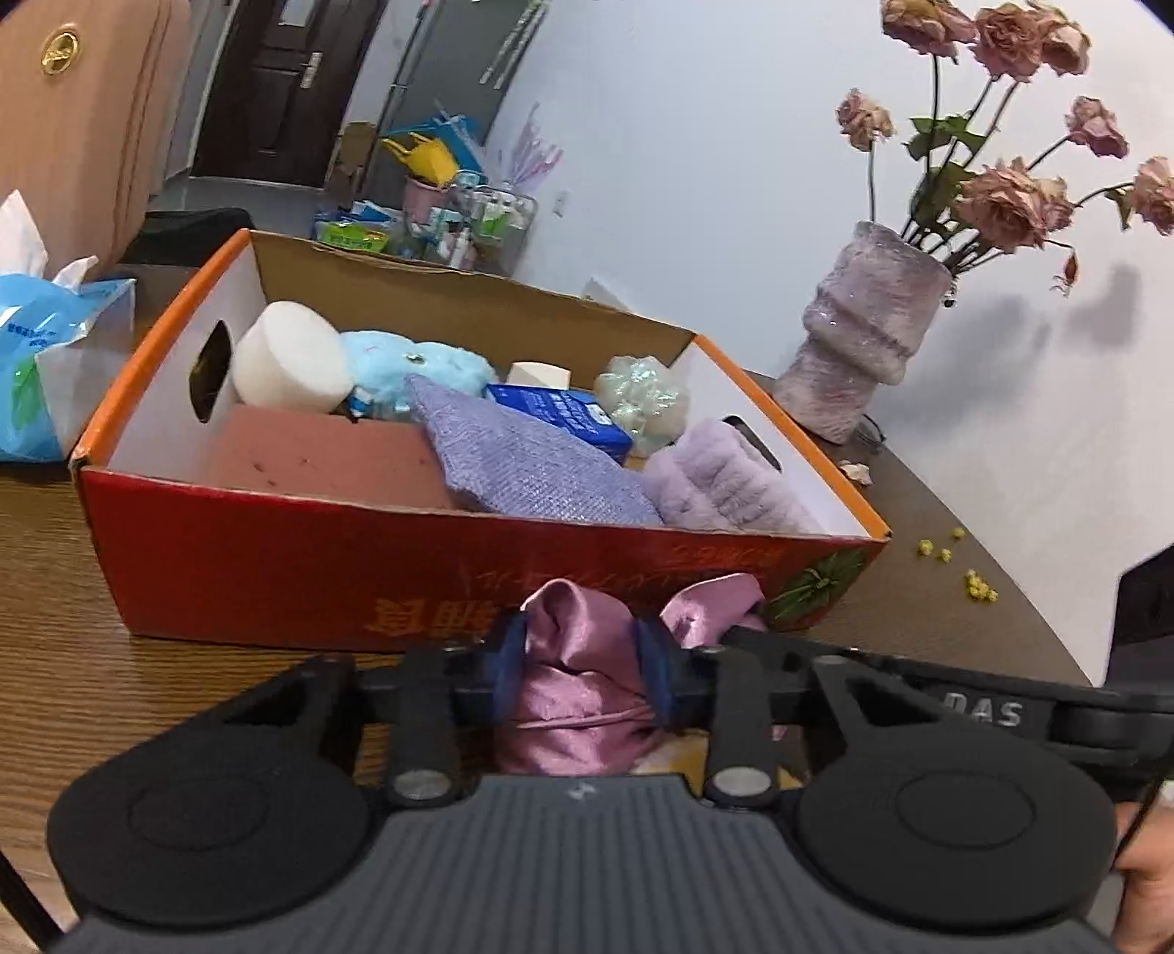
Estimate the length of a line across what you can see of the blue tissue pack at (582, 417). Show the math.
True size ~ 7.2 cm
Endpoints: (517, 385), (632, 442)
Size in the image = sqrt((632 - 517)**2 + (442 - 385)**2) = 128 px
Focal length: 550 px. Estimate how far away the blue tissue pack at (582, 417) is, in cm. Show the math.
Distance = focal length * true size / size in the image = 550 * 7.2 / 128 = 30.9 cm
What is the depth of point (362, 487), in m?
0.186
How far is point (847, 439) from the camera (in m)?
0.580
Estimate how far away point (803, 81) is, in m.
0.808
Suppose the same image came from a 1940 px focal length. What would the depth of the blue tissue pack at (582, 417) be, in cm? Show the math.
Distance = focal length * true size / size in the image = 1940 * 7.2 / 128 = 109.1 cm
